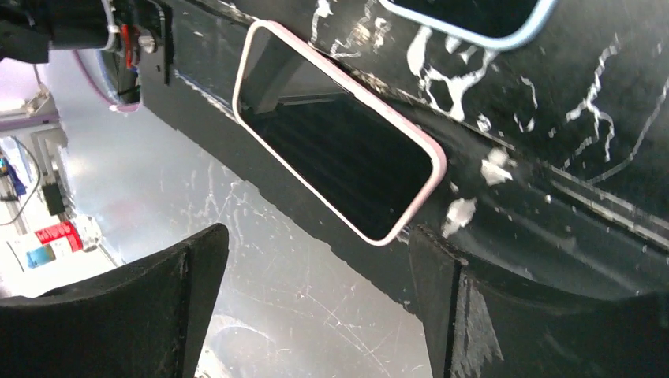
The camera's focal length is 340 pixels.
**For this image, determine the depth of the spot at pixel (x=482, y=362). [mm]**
77 millimetres.

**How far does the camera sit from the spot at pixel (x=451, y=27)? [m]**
0.143 metres.

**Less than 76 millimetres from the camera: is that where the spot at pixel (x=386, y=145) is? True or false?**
False.

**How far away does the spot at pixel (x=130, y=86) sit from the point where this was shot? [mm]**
371 millimetres.

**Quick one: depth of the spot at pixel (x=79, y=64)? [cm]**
43.2 centimetres.

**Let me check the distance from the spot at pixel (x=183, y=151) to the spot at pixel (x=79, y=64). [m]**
0.229 metres.

